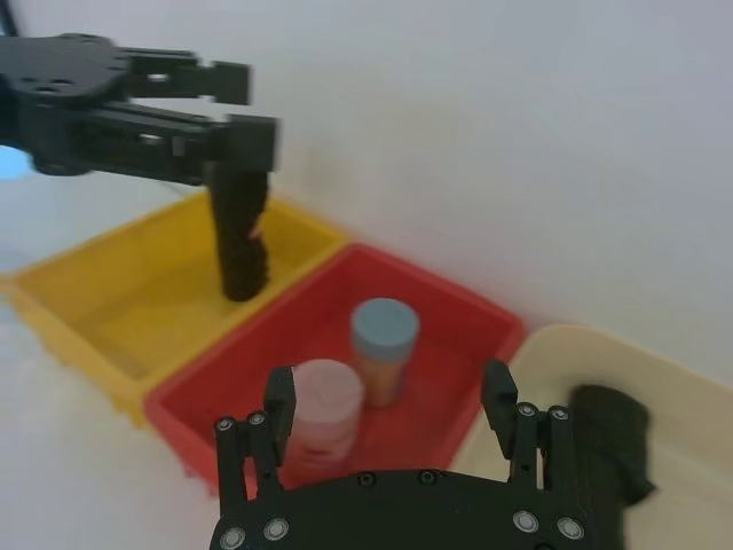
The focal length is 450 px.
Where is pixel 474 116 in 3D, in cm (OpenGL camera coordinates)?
(8.2, 12.0, -34.2)

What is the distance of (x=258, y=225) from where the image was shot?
0.42 metres

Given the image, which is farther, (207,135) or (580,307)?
(580,307)

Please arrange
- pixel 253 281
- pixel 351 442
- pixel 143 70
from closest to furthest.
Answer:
pixel 143 70 → pixel 351 442 → pixel 253 281

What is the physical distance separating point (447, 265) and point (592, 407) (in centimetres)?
16.8

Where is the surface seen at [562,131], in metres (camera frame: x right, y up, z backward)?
(0.136, 0.100, -0.313)

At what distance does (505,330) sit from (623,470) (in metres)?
0.13

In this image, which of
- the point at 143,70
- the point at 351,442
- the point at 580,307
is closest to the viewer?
the point at 143,70

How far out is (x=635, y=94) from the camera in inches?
11.01

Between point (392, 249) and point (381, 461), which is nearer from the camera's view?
point (381, 461)

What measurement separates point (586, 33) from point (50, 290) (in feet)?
1.48

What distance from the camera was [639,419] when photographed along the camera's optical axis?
347 mm

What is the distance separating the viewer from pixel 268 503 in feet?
0.35

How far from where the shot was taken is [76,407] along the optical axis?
13.81 inches

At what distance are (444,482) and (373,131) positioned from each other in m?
0.34

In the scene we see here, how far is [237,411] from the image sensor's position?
356mm

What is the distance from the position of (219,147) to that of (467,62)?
0.24 meters

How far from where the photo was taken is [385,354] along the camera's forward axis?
327 millimetres

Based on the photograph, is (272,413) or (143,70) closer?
(272,413)

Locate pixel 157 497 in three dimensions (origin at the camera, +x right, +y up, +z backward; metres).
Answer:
(-0.143, -0.152, -0.305)

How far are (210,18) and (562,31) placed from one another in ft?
1.09

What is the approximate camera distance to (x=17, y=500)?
0.970 feet

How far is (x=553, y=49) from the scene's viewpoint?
11.52 inches
